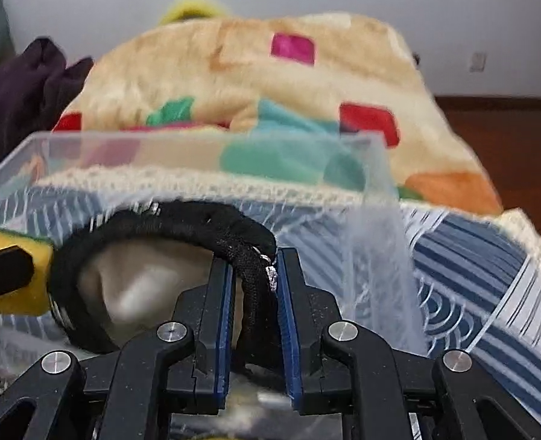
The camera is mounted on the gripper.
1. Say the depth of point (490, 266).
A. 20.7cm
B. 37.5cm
A
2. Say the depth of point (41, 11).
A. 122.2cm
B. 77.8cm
A
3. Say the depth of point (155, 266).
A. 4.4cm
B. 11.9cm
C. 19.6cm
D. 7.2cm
B
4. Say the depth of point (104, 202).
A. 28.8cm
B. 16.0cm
A
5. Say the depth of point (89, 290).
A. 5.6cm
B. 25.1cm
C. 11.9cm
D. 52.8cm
C
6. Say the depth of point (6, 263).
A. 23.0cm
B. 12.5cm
B
